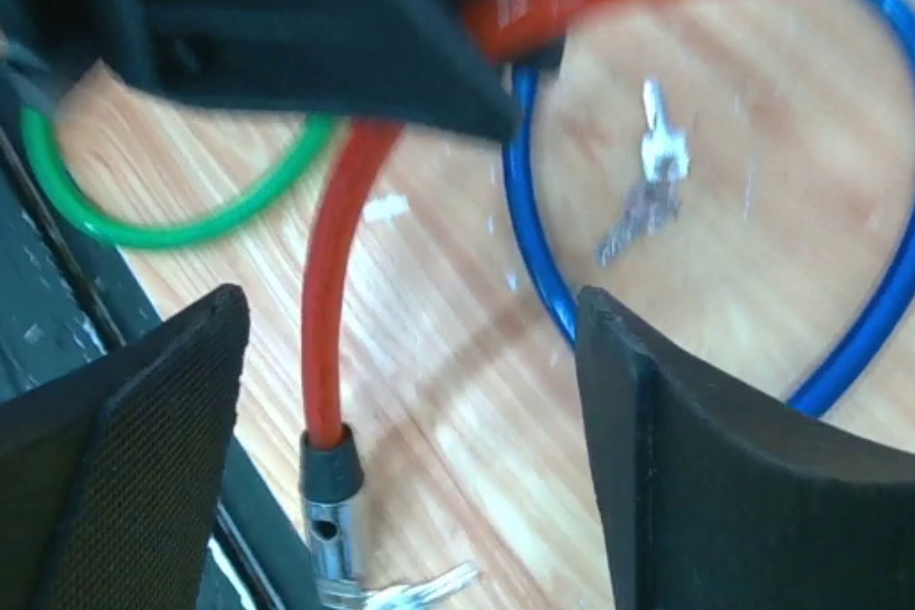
To get my fingers lined up with the key located at 409,598, which way and how far do I move sideways?
Answer:
It comes to 0.8 centimeters left.
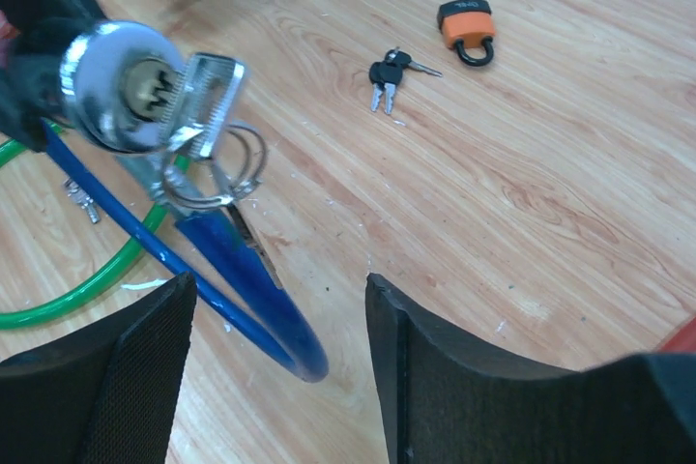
To get my fingers lined up with the orange padlock located at 466,23, which way and how far do I move sideways?
Answer:
It comes to 15.9 centimeters right.
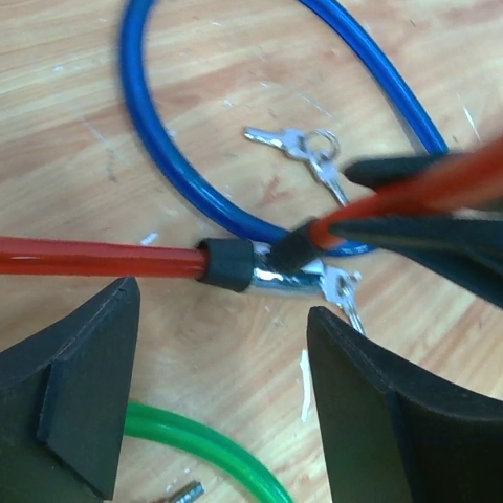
To get my fingers lined up with the small silver key located at 342,296, which way and how far do I move sideways?
Answer:
It comes to 6.5 centimeters right.
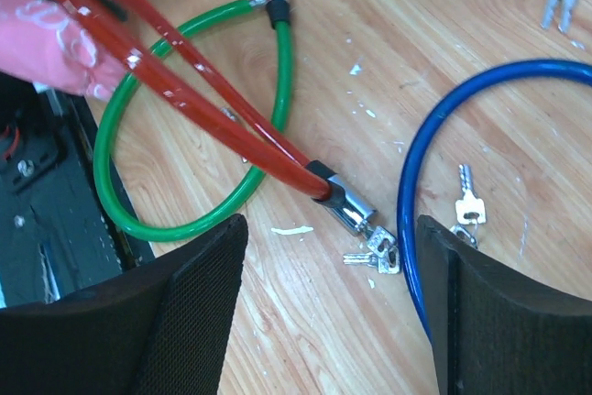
To get my fingers lined up with the loose key located at 468,205, which way and how far do I move sideways?
Answer:
It comes to 8.5 centimeters right.
